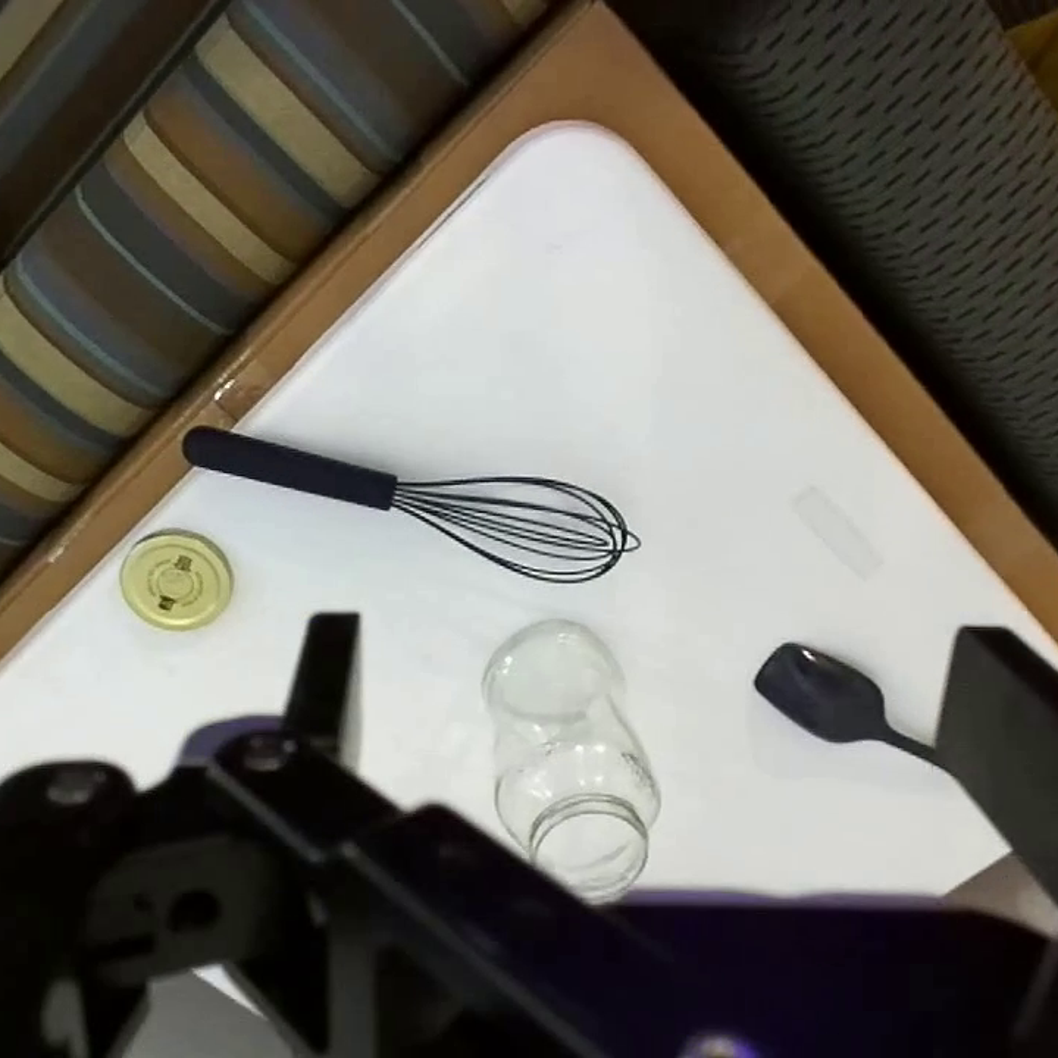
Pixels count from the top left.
The whisk is the target. Which way does the gold lid have to move in the image to reach it, right or left?
right
Compared with 0.1m, is the gold lid narrower?
yep
Which direction, right or left, would a robot push the whisk to get it to the bottle?
right
In image coordinates, must the bottle move up or down to reach the gold lid?
up
On the screen, to get to the bottle, which vertical direction does the whisk need to take?
down
